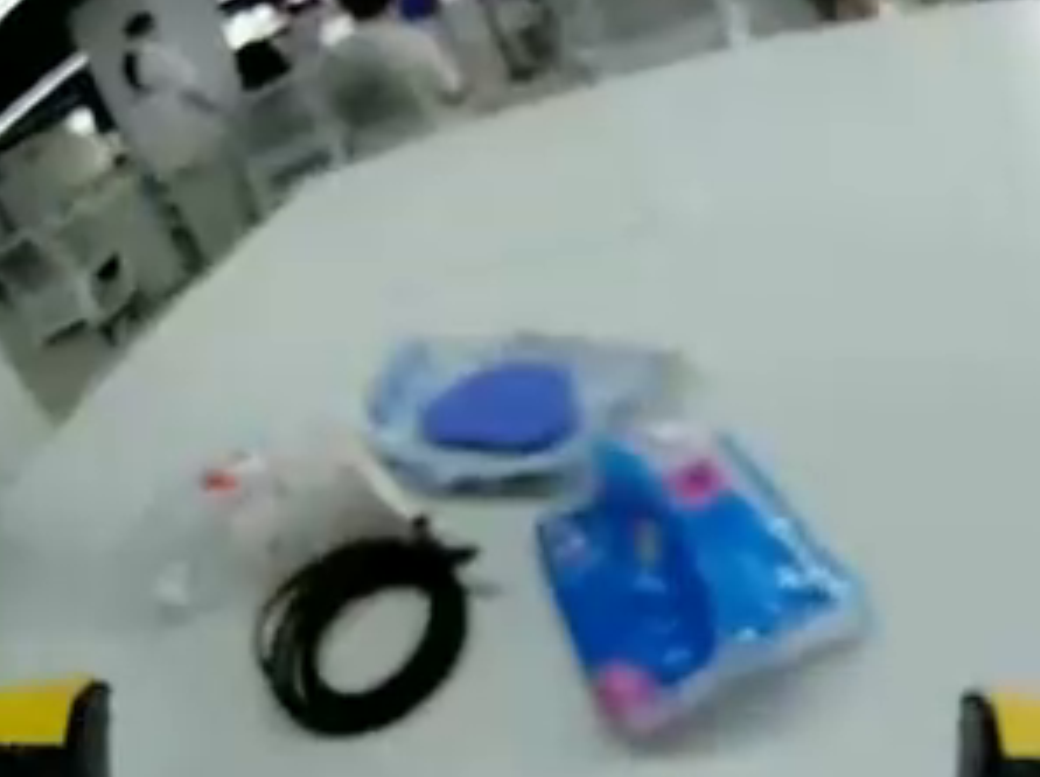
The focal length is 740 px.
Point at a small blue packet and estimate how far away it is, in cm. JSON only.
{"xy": [691, 586], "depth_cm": 27.4}
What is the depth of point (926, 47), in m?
0.776
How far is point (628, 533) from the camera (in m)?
0.322
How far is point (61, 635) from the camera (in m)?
0.429
